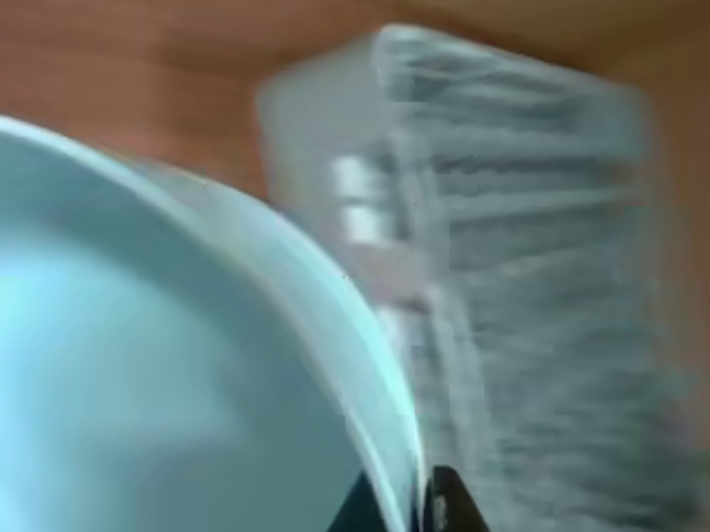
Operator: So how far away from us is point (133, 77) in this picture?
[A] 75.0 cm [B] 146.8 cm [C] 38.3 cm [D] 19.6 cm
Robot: [C] 38.3 cm
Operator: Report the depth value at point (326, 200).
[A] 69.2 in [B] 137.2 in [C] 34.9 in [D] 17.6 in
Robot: [D] 17.6 in
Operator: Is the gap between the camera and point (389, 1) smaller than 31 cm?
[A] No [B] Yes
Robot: [A] No
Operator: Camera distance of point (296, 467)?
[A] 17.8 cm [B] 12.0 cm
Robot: [B] 12.0 cm
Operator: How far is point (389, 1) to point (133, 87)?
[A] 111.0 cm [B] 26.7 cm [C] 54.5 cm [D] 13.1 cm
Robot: [B] 26.7 cm
